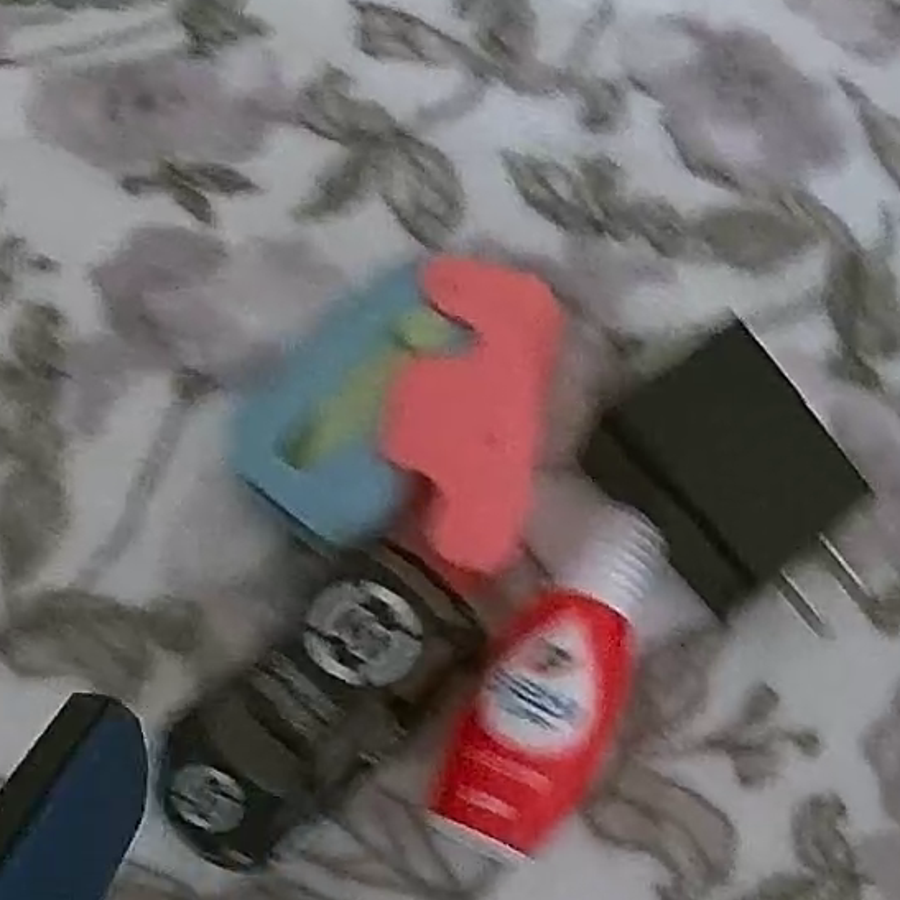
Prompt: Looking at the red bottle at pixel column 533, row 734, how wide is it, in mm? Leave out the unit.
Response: 26

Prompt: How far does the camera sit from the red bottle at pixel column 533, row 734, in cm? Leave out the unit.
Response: 17.5

